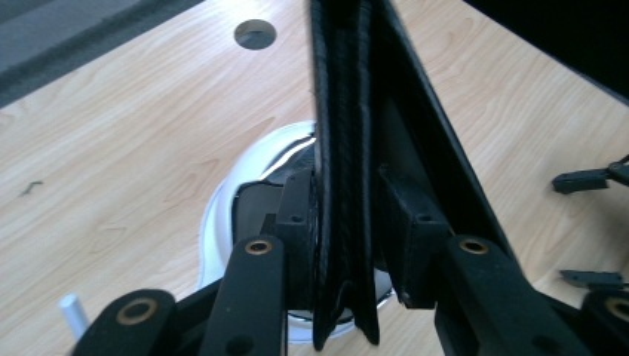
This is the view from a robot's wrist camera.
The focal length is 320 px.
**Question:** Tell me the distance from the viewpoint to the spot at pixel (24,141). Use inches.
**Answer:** 11.8 inches

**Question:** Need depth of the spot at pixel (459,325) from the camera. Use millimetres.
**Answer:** 65 millimetres

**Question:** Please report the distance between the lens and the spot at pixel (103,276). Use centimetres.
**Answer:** 25.7 centimetres

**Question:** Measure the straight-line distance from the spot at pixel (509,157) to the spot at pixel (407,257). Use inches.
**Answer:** 12.5 inches

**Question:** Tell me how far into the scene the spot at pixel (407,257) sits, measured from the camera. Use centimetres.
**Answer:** 7.7 centimetres

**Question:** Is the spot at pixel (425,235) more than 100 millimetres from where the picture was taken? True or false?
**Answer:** False

